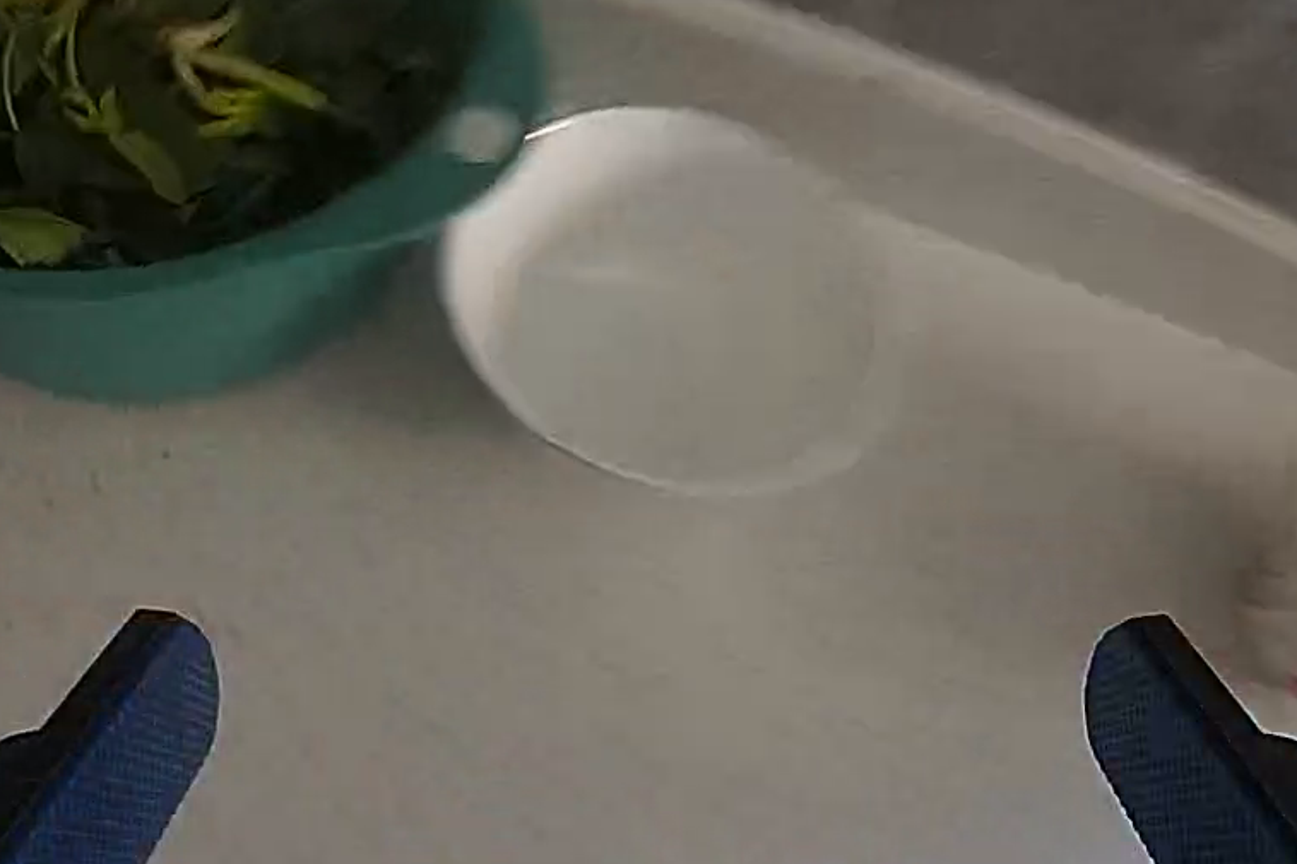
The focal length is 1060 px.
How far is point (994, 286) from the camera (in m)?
0.391
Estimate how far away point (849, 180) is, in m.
0.381
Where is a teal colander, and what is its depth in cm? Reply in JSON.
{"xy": [213, 319], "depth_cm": 25.3}
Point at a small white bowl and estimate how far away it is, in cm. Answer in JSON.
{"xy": [668, 296], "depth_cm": 35.3}
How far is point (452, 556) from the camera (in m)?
0.290
